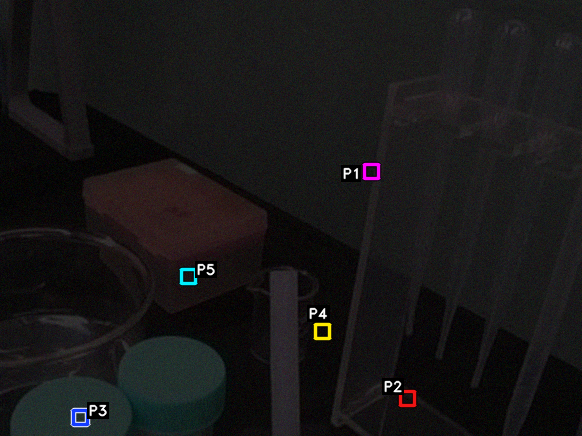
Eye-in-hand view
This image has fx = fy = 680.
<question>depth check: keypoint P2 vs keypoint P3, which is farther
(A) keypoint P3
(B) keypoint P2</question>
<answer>B</answer>
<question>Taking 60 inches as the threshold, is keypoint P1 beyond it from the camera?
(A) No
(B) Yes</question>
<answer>A</answer>
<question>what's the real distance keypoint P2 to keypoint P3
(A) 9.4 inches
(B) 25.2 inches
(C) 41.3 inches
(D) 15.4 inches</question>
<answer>A</answer>
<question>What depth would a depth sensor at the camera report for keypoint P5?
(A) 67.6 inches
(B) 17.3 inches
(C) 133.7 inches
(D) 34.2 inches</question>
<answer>B</answer>
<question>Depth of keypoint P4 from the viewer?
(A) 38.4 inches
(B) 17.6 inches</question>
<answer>B</answer>
